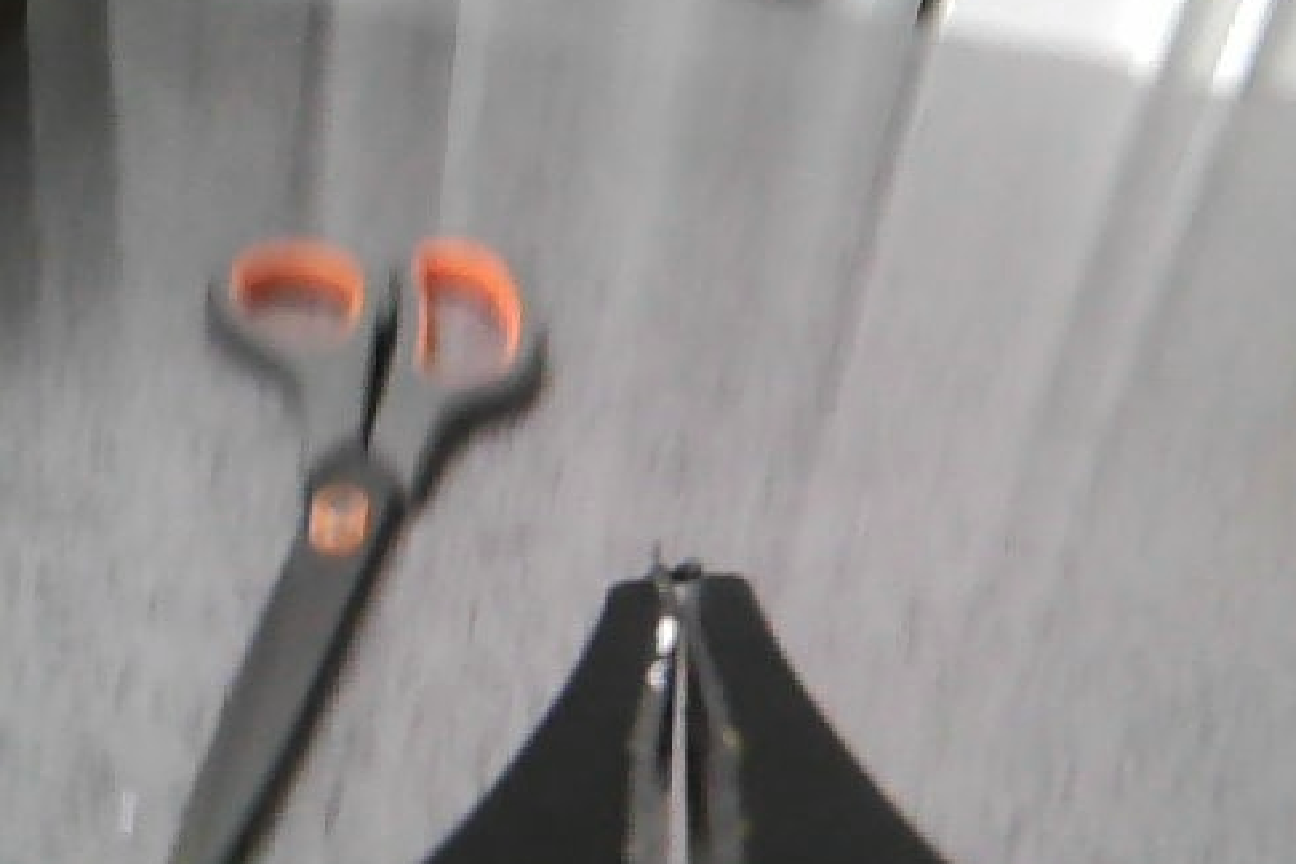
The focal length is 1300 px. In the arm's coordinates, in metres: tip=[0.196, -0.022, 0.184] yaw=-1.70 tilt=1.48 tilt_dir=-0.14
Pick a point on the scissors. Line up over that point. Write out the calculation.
Scissors: pixel (393, 390)
Where the gripper would land: below the image
Error right in the image ≈ -0.056 m
Error up in the image ≈ 0.159 m
Image right, in the arm's axes = (cos(yaw), sin(yaw)) = (cos(-1.70), sin(-1.70)) = (-0.129, -0.992)
Image up, in the arm's axes = (-sin(yaw), cos(yaw)) = (0.992, -0.129)
Move = error right * image right + error up * image up = -0.056 * (-0.129, -0.992) + 0.159 * (0.992, -0.129) = (0.165, 0.035) m
Target = tip + move = (0.196, -0.022) + (0.165, 0.035) = (0.361, 0.013) m
Length of the move = sqrt(0.165^2 + 0.035^2) = 0.169 m
Lined up already (within 0.02 m)? 0.169 >= 0.02, so no
